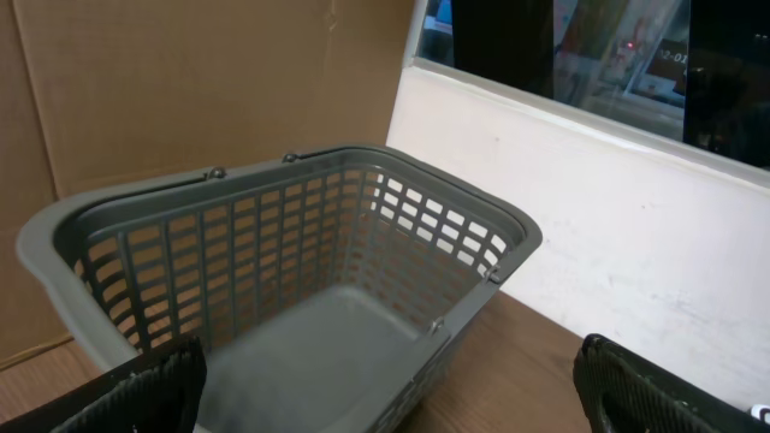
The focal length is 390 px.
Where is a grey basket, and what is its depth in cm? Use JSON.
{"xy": [170, 256], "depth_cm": 38.9}
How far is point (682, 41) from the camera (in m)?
0.56
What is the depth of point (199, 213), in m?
0.40
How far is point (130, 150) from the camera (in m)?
0.46
